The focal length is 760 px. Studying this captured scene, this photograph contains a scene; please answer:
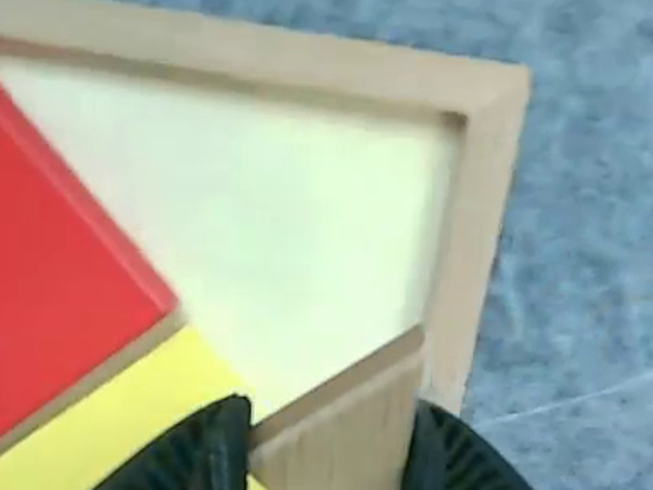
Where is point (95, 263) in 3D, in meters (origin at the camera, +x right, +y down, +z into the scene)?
(-0.045, 0.004, 0.150)

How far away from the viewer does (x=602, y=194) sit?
14.8 centimetres

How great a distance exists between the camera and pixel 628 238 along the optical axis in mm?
149

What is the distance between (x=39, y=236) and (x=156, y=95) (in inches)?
1.41

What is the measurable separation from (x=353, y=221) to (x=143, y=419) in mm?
60

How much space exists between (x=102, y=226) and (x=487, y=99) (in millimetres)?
77

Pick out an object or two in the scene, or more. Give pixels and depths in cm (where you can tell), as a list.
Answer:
- square wooden tray [194,41]: 14.2 cm
- wood-coloured triangle [345,472]
- red triangle [24,261]: 15.2 cm
- yellow triangle [126,450]

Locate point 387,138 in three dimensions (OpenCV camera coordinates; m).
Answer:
(0.012, -0.020, 0.148)

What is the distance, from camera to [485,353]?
6.19 inches

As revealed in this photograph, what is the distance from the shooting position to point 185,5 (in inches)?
5.82

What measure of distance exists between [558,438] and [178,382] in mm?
80

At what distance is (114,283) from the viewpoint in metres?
0.15

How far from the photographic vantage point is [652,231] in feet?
0.48

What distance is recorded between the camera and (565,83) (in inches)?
5.70

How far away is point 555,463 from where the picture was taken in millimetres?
161
